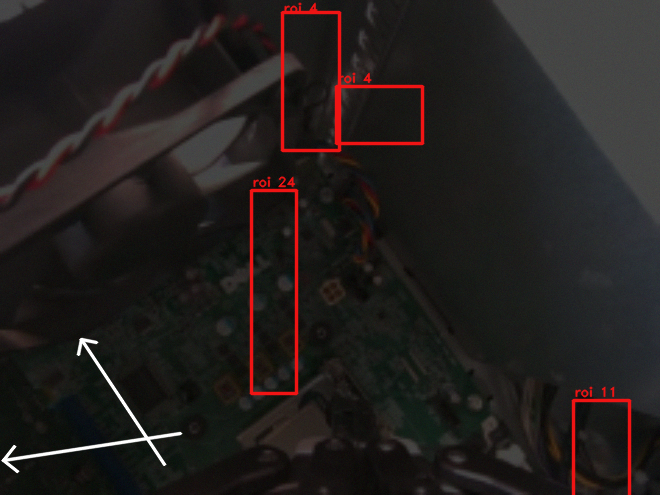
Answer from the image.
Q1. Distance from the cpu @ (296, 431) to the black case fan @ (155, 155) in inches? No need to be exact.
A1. 6

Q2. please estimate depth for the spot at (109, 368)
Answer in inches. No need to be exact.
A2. 8

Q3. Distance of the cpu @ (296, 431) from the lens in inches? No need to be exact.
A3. 8

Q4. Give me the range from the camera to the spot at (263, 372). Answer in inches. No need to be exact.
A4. 8

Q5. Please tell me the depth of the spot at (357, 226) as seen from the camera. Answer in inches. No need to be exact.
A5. 9

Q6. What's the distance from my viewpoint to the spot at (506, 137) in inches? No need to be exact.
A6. 4

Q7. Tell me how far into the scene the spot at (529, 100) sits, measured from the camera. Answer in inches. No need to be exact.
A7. 3

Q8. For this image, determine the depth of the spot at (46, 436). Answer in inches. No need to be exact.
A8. 6

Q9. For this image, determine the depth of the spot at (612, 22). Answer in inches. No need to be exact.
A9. 3

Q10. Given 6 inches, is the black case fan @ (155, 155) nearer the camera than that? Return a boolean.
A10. True

